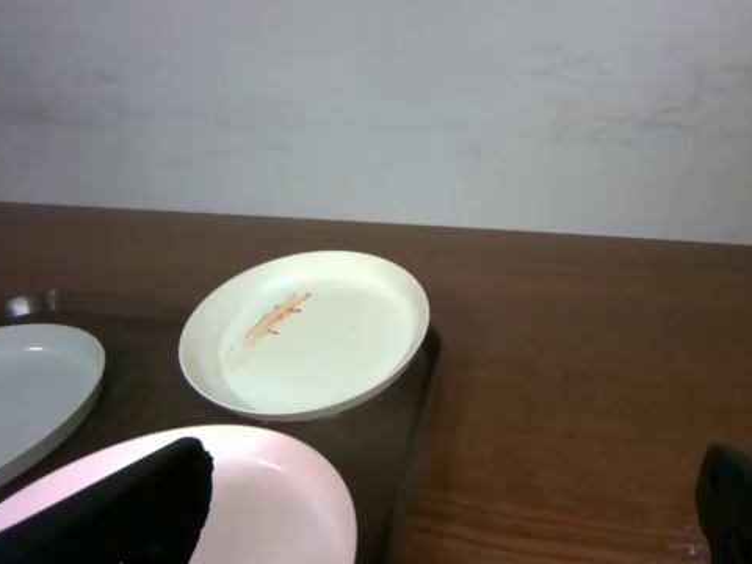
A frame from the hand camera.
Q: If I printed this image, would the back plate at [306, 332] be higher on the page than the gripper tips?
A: Yes.
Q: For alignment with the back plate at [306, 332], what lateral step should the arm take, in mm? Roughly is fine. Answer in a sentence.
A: It's 119 mm left.
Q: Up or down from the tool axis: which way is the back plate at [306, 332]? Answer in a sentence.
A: It's down in the gripper's frame.
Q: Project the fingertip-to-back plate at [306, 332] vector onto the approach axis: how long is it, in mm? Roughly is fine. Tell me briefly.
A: Around 281 mm to go.
